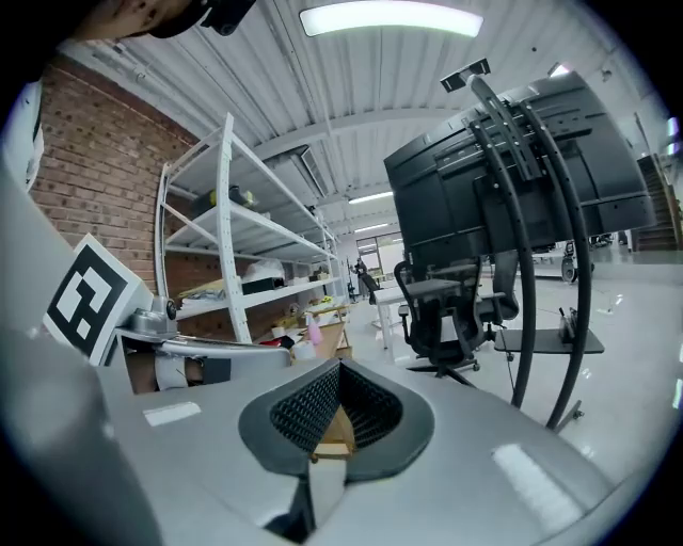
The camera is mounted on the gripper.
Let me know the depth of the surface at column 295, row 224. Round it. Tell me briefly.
It's 2.1 m away.
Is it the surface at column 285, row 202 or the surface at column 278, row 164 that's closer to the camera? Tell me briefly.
The surface at column 285, row 202, I think.
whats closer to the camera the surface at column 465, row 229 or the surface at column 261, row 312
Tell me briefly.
The closer one is the surface at column 465, row 229.
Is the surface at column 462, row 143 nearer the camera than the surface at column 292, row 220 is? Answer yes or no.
yes
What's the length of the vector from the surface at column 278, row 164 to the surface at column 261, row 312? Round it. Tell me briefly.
Best guess: 1.8 m.
